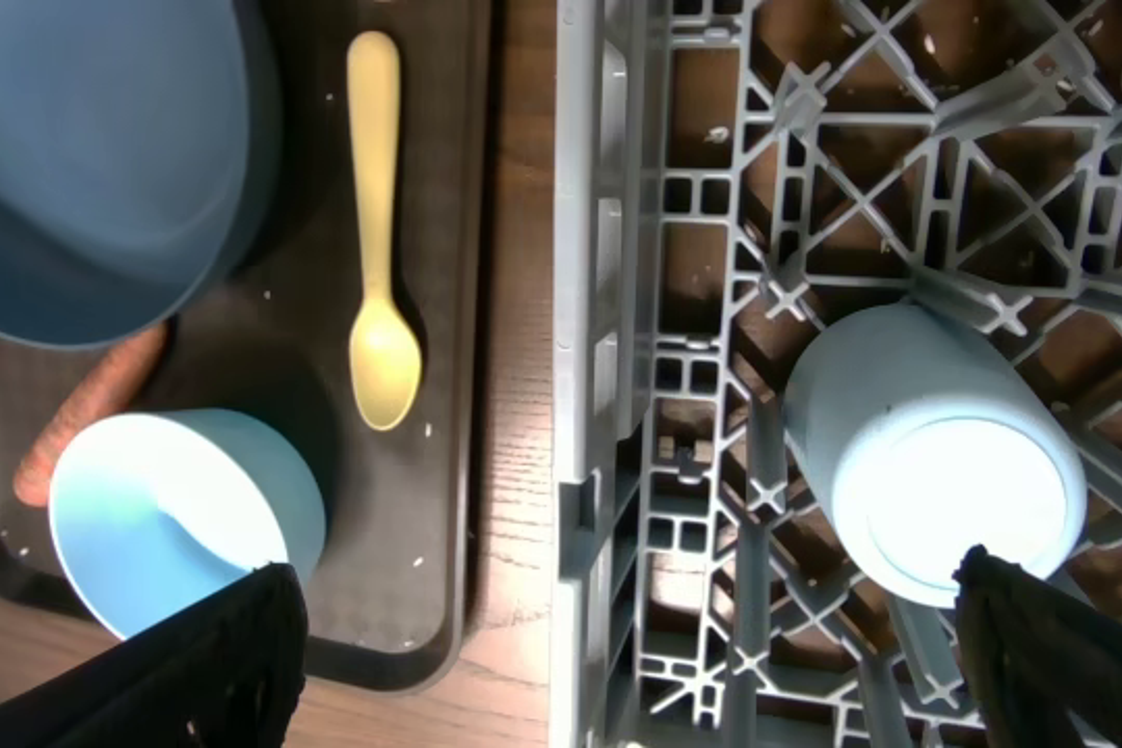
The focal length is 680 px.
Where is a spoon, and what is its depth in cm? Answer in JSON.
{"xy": [385, 350], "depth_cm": 28.8}
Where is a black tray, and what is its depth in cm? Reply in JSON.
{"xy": [256, 356], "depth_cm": 31.0}
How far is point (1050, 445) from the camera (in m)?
0.152
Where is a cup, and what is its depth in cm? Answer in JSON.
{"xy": [188, 501], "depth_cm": 33.6}
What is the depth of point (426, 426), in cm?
30.0
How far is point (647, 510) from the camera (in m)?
0.274
